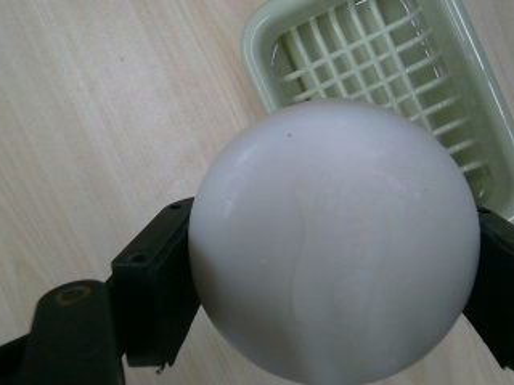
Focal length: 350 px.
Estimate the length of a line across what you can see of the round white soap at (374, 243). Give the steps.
Real size ≈ 6.1 cm
Opposite edges: (190, 243), (477, 243)
Apparent size = 477 − 190 = 287 px
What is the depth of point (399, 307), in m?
0.068
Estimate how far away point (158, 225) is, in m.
0.079
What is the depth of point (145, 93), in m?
0.172
